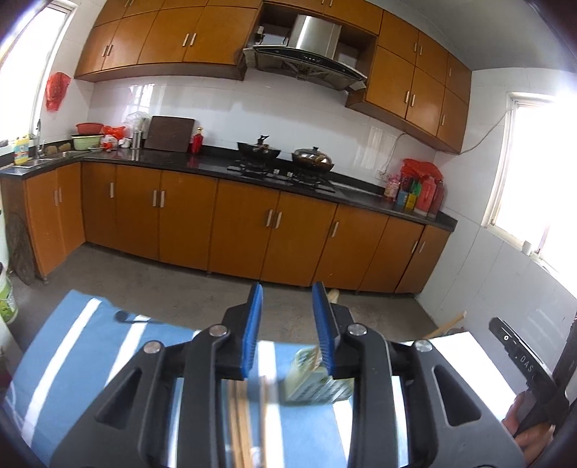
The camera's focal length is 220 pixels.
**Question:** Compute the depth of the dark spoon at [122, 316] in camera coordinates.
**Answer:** Seen from the camera, the dark spoon at [122, 316] lies at a depth of 345 mm.

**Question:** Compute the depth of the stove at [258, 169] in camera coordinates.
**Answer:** Seen from the camera, the stove at [258, 169] lies at a depth of 1487 mm.

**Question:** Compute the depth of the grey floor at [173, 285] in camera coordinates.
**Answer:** Seen from the camera, the grey floor at [173, 285] lies at a depth of 1351 mm.

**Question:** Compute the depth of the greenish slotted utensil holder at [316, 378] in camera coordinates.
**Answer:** Seen from the camera, the greenish slotted utensil holder at [316, 378] lies at a depth of 248 mm.

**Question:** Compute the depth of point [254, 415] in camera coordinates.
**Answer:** Seen from the camera, point [254, 415] lies at a depth of 264 mm.

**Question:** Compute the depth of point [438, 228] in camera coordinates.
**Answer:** Seen from the camera, point [438, 228] lies at a depth of 1578 mm.

